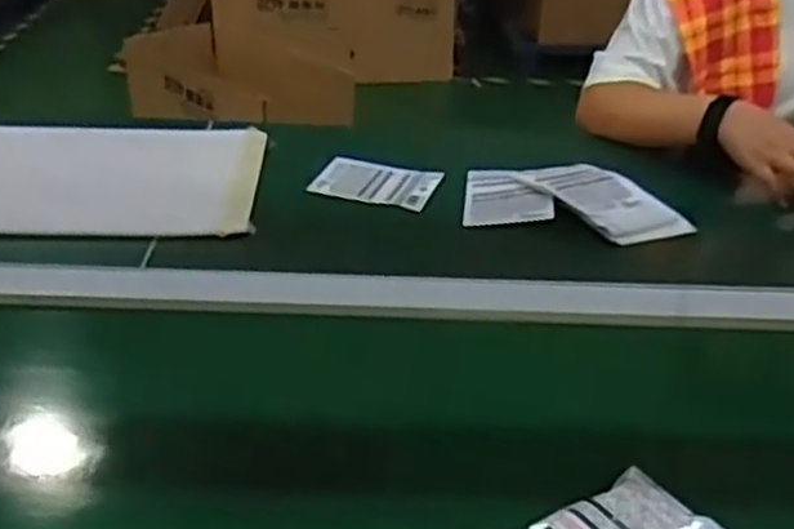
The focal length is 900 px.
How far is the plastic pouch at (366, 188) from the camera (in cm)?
105.4
